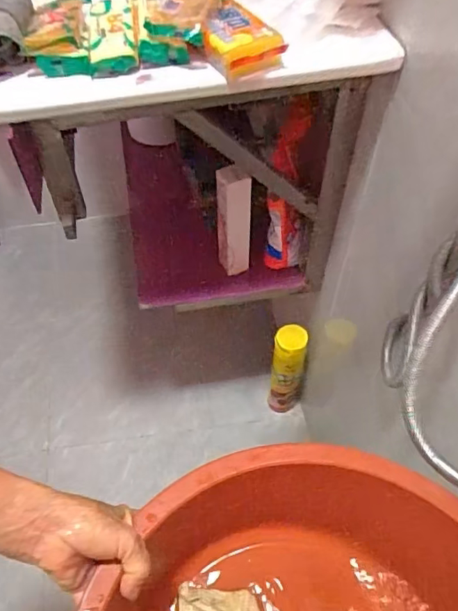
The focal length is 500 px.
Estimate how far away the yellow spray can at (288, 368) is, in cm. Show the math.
Opposite edges: (293, 323), (283, 412)
Physical span ~ 19.5 cm
Span in the image = sqrt((293 - 283)**2 + (412 - 323)**2) = 90 px
Distance from the camera = focal length * physical span / span in the image = 500 * 19.5 / 90 = 108.3 cm
